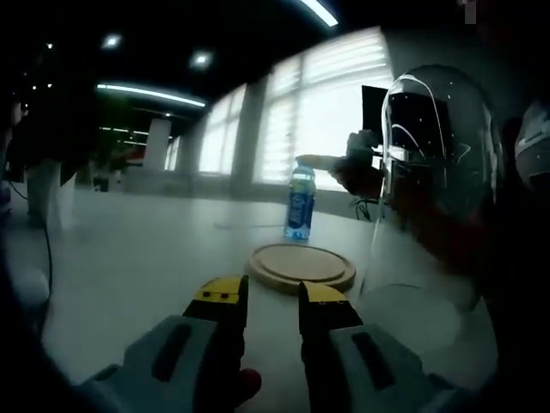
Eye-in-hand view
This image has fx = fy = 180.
Please tell me the depth of the round wooden board @ [302, 265] as seen from the camera. (in m) Reply in plain English. I'd estimate 0.26 m.
Please tell me the depth of the Mizone bottle @ [300, 203] as seen from the camera. (in m) Reply in plain English. I'd estimate 0.45 m.
Please tell me the depth of the table @ [147, 257] as seen from the camera. (in m) Reply in plain English. I'd estimate 0.21 m.
Please tell me the depth of the point at [270, 99] as seen from the camera. (in m) Reply in plain English. I'd estimate 2.30 m.
Please tell me the depth of the point at [153, 283] as seen from the camera. (in m) Reply in plain English. I'd estimate 0.16 m.
Please tell me the depth of the point at [169, 123] as seen from the camera. (in m) Reply in plain English. I'd estimate 4.00 m.
